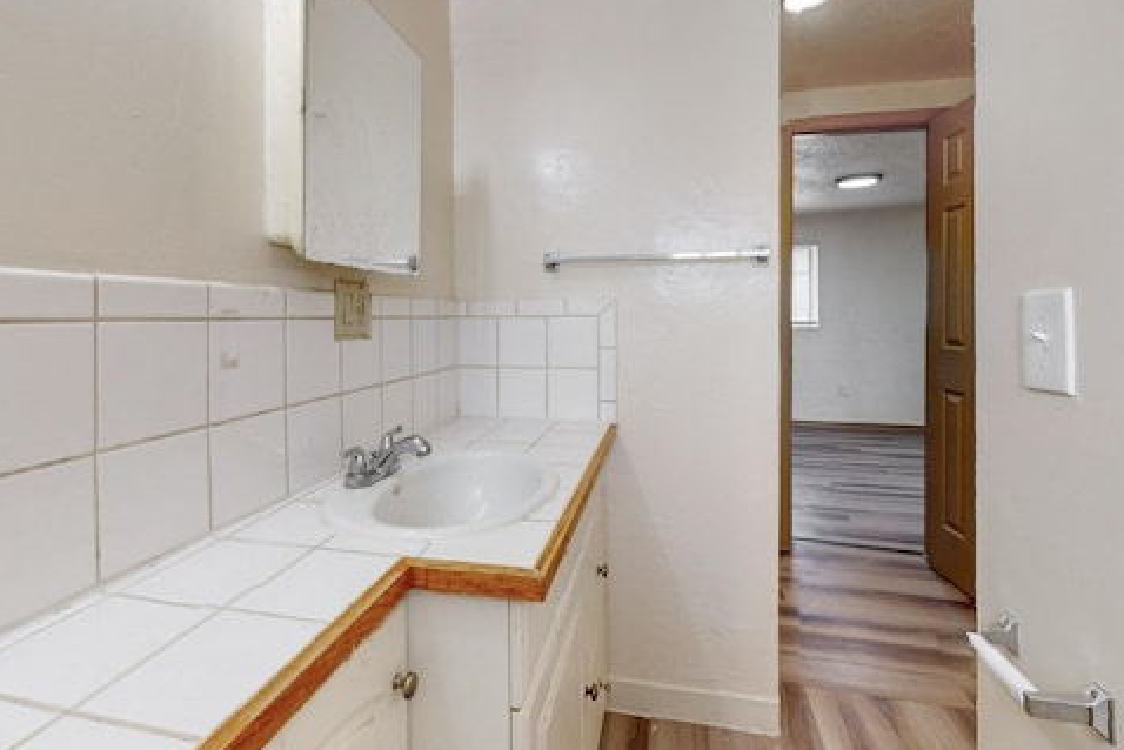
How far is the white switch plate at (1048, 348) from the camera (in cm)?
54.2
